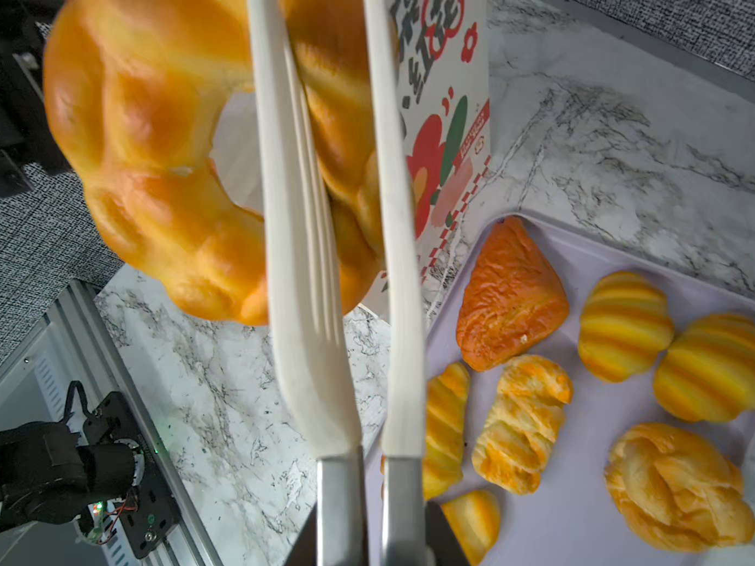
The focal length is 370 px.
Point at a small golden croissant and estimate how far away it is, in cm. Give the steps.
Location: (535, 389)
Edges: (500, 485), (547, 359)
Size in pixels = sqrt((547 - 500)^2 + (485 - 359)^2) = 134 px
True size: about 10.7 cm
Depth = focal length * true size / size in pixels = 370 * 10.7 / 134 = 29.5 cm
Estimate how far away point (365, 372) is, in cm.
40.9
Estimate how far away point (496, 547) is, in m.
0.331
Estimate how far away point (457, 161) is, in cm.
33.6
